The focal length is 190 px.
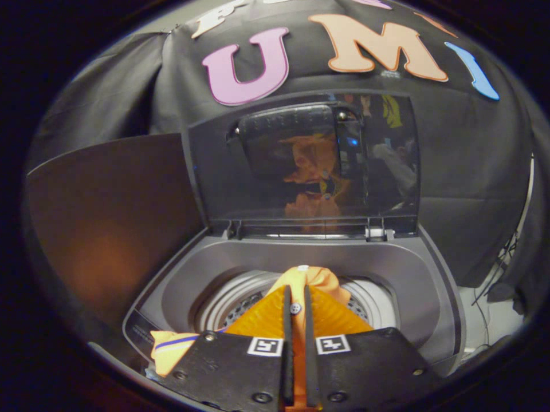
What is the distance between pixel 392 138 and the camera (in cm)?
18.9

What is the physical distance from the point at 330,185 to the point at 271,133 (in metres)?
0.115

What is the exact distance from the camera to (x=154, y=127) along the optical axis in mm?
574

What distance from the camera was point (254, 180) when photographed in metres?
0.277

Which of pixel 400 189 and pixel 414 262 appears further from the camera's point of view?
pixel 400 189

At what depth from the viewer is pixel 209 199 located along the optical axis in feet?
1.043

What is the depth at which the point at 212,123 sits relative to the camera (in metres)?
0.262

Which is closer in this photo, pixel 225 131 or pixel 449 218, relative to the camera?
pixel 225 131

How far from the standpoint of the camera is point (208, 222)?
33.7cm

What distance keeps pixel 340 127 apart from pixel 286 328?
23.9 cm

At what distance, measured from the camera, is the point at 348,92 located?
18.4 centimetres

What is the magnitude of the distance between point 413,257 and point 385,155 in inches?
6.05

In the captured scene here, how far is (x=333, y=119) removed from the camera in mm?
202

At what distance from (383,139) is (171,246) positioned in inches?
14.11

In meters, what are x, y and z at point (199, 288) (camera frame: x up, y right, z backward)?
(-0.146, -0.124, -0.253)

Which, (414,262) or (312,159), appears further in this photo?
(312,159)

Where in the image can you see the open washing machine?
(433,274)

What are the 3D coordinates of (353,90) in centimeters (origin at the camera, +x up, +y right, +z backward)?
(17.5, 9.4, -18.1)
